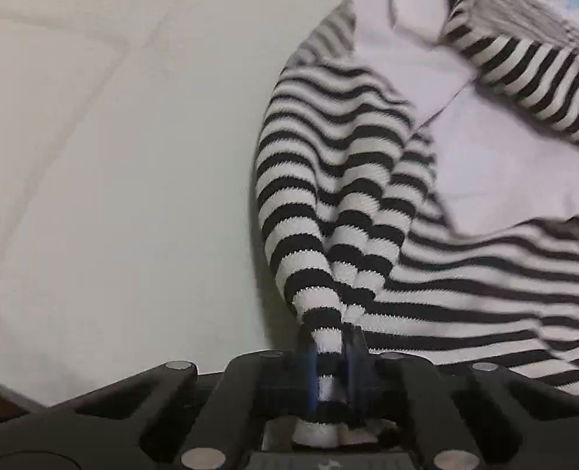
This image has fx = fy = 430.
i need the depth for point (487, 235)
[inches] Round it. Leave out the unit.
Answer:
9
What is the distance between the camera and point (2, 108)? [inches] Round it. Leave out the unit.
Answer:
8
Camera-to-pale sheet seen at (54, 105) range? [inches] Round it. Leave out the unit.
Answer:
9
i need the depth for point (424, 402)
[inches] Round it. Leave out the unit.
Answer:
3
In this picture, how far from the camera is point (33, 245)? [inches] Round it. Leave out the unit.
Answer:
8
